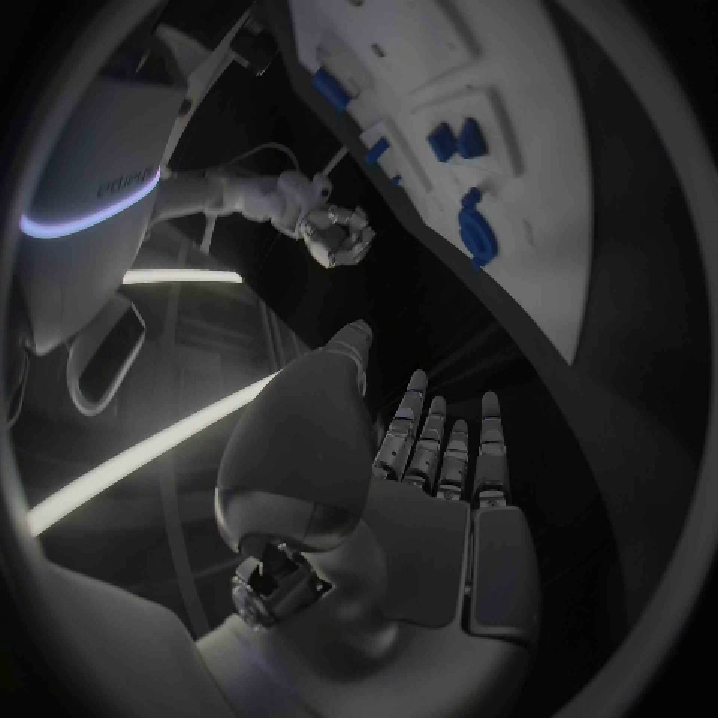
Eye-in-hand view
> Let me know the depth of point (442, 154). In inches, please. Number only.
4.9
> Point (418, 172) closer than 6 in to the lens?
no
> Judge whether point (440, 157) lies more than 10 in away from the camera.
no
